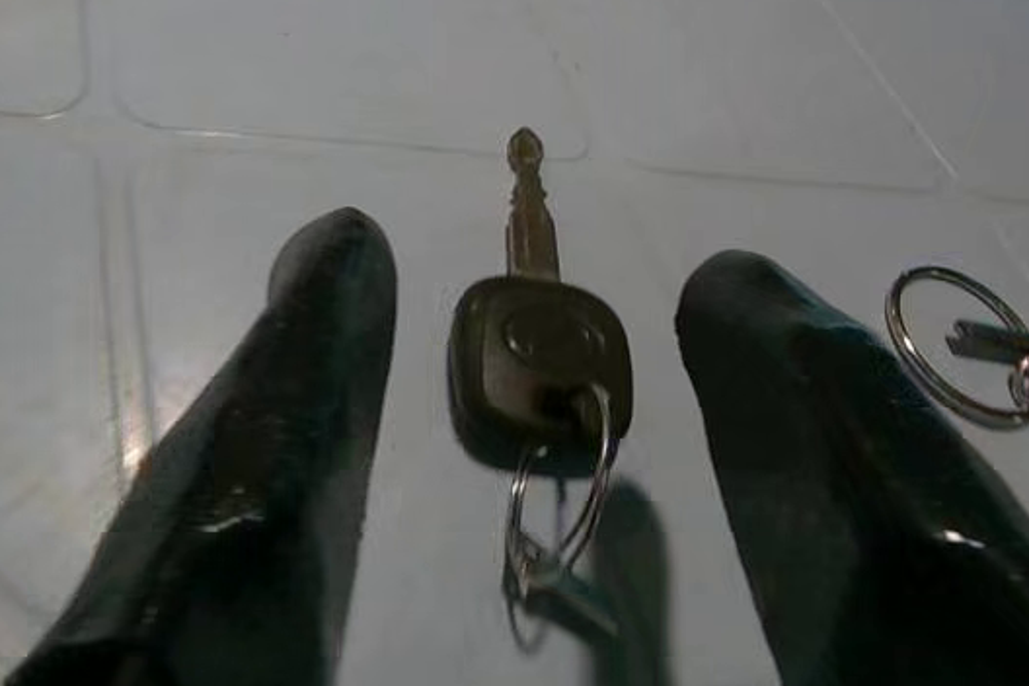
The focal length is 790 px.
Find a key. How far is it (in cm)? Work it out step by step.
Position in the image: (534, 340)
Endpoints: (458, 302), (605, 302)
Size in pixels = 605 − 458 = 147 px
True size ≈ 2.6 cm
Depth = focal length × true size ÷ size in pixels = 790 × 2.6 ÷ 147 = 14.0 cm
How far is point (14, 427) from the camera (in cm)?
11.1
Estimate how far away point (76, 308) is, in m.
0.12
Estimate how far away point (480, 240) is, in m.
0.15
